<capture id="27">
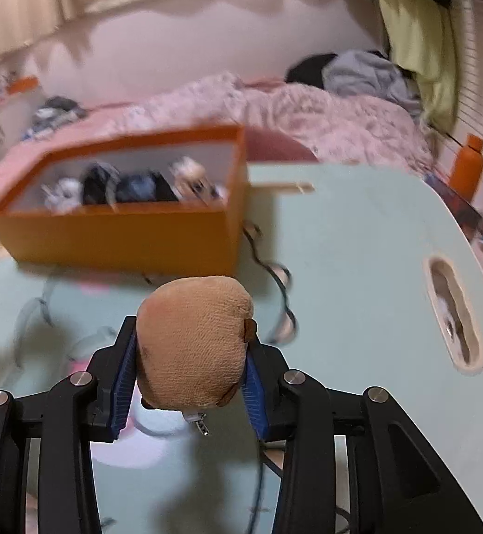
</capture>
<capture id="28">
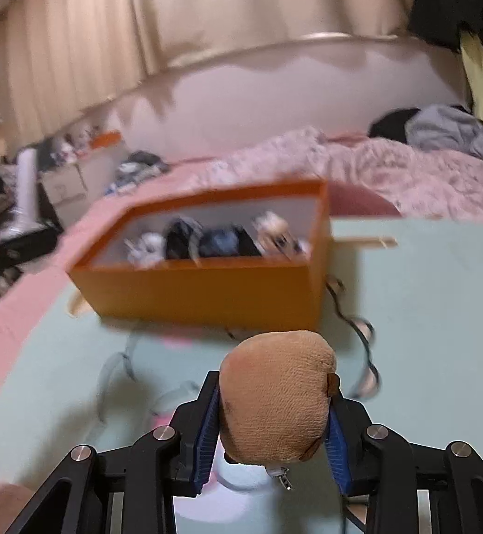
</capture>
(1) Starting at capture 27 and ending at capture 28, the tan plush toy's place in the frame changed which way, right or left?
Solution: right
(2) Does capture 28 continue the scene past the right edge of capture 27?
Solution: no
